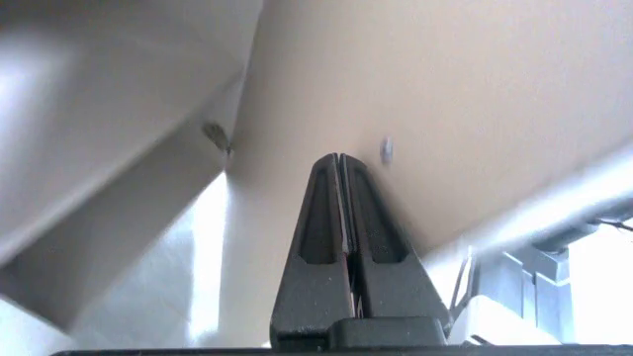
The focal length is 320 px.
<question>Depth reading at point <205, 325>? Measure in millimetres.</question>
<answer>638</answer>
<question>Less than 420 millimeters from the camera: is that where point <162, 318> is? Write 1 for yes and 0 for no.</question>
<answer>0</answer>
<question>How far apart, point to point, are point <162, 318> and point <181, 290>? Measure in millimetres.</question>
<answer>61</answer>
